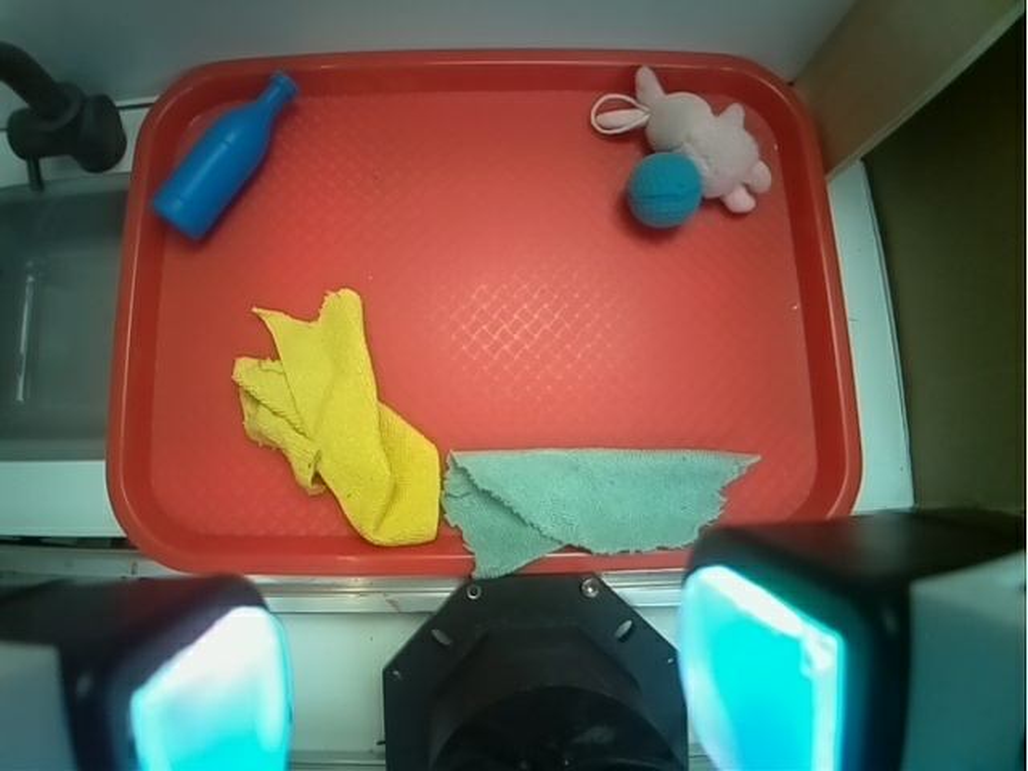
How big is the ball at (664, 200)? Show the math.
Physical size ≈ 4.0 cm
Edges: (664, 153), (664, 228)
Size in pixels = 228 − 153 = 75 px
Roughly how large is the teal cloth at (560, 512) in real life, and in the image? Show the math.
Physical size ≈ 15.1 cm
Edges: (446, 515), (722, 508)
Size in pixels = √((722 − 446)² + (515 − 508)²) = 276 px
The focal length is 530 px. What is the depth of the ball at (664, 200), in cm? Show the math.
Distance from the camera = focal length × physical size ÷ size in pixels = 530 × 4.0 ÷ 75 = 28.3 cm
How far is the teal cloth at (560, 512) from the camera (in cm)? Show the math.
Distance from the camera = focal length × physical size ÷ size in pixels = 530 × 15.1 ÷ 276 = 29.0 cm
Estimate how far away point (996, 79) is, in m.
0.217
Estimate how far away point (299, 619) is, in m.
0.289
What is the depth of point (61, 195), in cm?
31.6
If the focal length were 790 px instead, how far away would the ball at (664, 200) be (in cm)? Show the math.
Distance from the camera = focal length × physical size ÷ size in pixels = 790 × 4.0 ÷ 75 = 42.1 cm
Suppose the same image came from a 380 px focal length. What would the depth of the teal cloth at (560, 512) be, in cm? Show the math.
Distance from the camera = focal length × physical size ÷ size in pixels = 380 × 15.1 ÷ 276 = 20.8 cm
